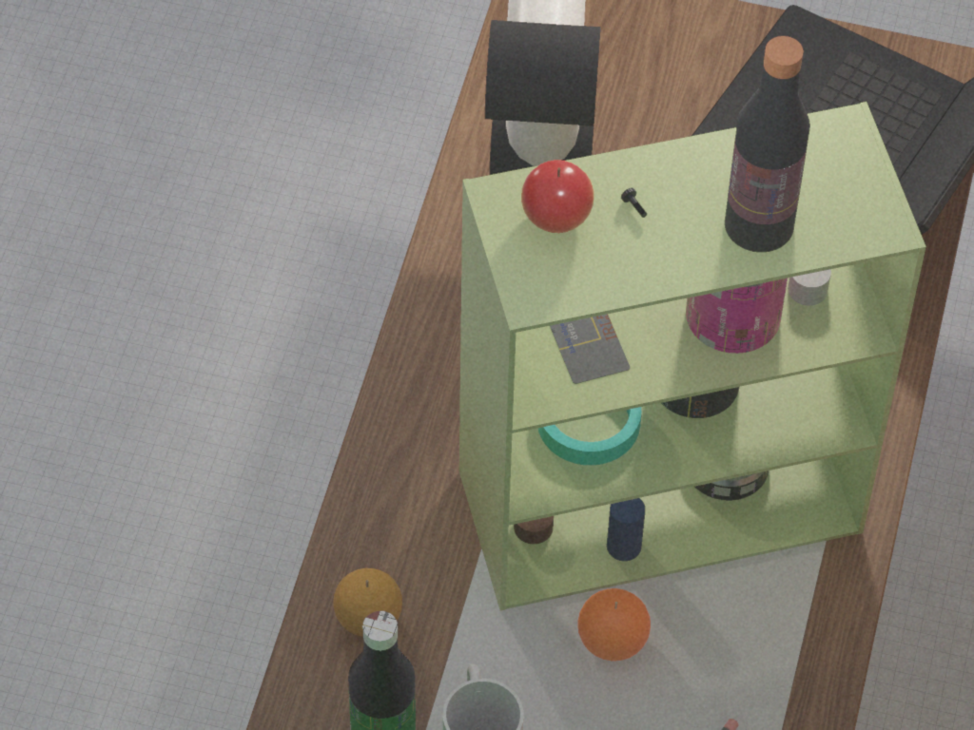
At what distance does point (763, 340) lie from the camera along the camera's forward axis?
2.790 metres

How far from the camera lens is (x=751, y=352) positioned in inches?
110.29

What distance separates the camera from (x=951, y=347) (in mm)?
3979

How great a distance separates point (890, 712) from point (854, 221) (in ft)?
3.738

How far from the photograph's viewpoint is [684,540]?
10.018 feet

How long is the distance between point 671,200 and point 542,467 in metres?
0.337

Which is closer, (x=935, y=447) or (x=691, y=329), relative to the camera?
(x=691, y=329)

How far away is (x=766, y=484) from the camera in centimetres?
309.1

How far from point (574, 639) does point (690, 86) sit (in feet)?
2.278

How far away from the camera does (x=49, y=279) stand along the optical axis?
401.8cm

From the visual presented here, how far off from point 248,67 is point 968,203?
97.6 centimetres

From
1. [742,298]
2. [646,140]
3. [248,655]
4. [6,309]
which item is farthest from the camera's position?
[6,309]

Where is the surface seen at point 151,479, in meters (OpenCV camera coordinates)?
(-0.411, 0.141, 3.851)

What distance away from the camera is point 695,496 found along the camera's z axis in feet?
10.111

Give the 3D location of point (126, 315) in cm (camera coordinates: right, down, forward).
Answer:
(-45.9, -6.3, 398.9)

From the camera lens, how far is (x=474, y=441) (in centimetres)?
295.7

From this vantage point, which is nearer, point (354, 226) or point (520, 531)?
point (520, 531)
